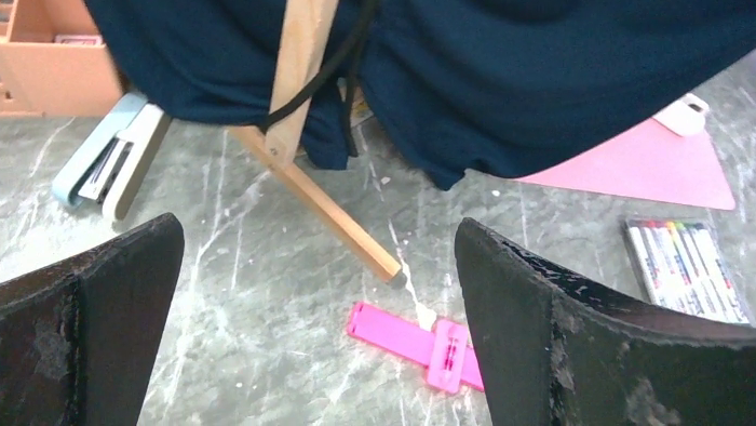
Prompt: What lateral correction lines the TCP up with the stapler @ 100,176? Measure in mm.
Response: 172 to the left

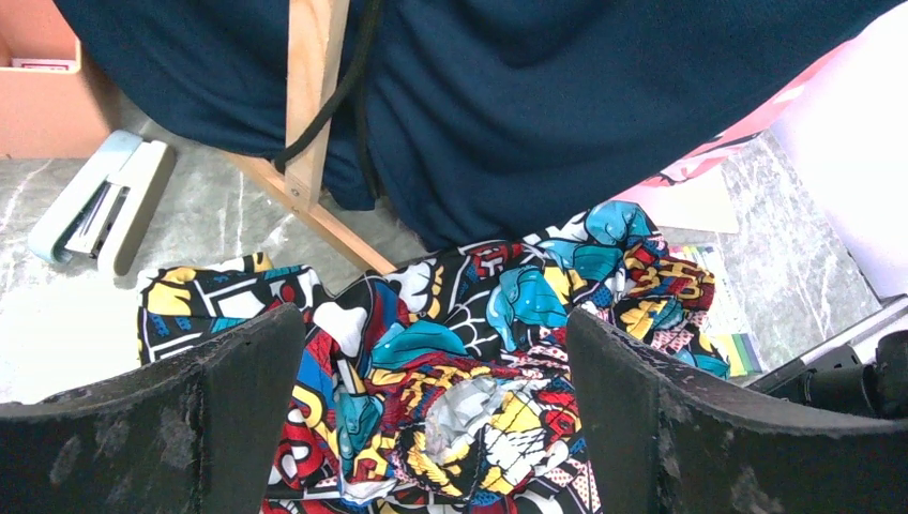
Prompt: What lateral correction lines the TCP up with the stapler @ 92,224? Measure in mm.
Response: 233 to the left

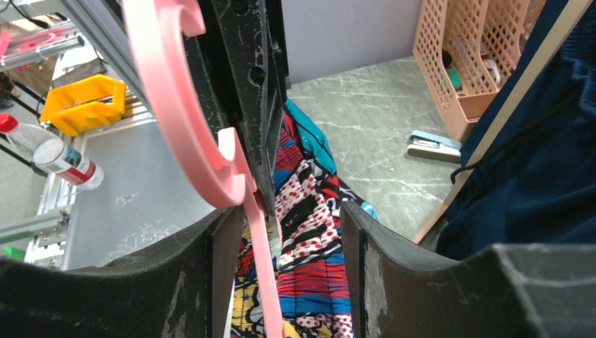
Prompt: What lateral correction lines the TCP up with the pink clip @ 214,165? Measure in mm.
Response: 18 to the left

